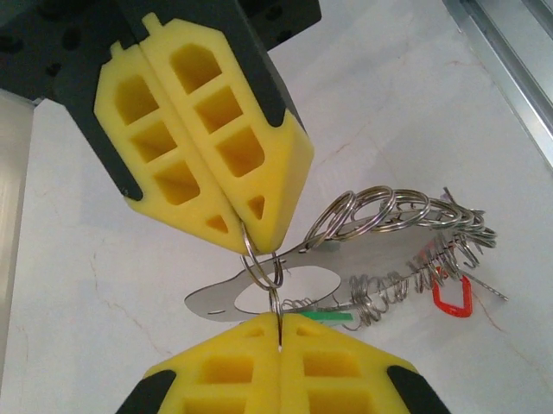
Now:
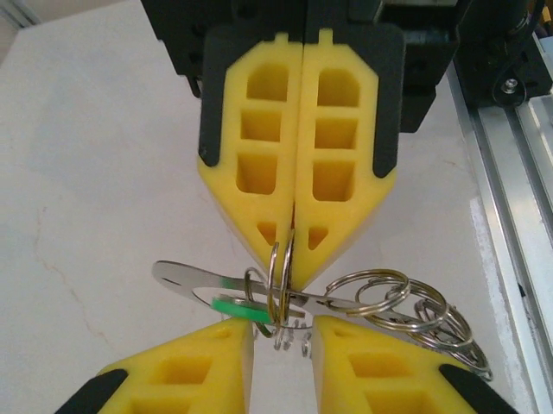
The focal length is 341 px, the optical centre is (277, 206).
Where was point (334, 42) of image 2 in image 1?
moved
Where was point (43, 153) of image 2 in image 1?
[80, 207]
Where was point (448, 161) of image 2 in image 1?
[449, 61]
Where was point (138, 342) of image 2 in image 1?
hidden
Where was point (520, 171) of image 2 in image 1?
[540, 35]
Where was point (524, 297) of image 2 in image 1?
out of view
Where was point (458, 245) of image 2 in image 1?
[487, 149]
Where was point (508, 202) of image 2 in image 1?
[535, 78]
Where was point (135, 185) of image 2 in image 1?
hidden
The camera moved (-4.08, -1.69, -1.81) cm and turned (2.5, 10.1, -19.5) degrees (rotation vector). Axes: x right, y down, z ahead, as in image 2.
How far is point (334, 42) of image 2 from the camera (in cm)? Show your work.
Match in image 1: it moved, so can't triangulate
Depth by eye ≈ 8.7 cm
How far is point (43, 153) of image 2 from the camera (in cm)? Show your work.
Match in image 1: (80, 207)
Lens distortion: small
Without the rotation = (80, 207) rotated by (-2.5, -10.1, 19.5) degrees = (2, 138)
Disparity in x = 2 - 43 = -41 px
Pixels from centre = 2 - 277 = -275 px
Depth = (focal length × move right - pixels from centre × move ahead) / disparity = (341 × (-4.08) - (-275) × (-1.81)) / (-41) = (-1391.28 - 497.75) / (-41) = -1889.03 / (-41) = 46.1 cm
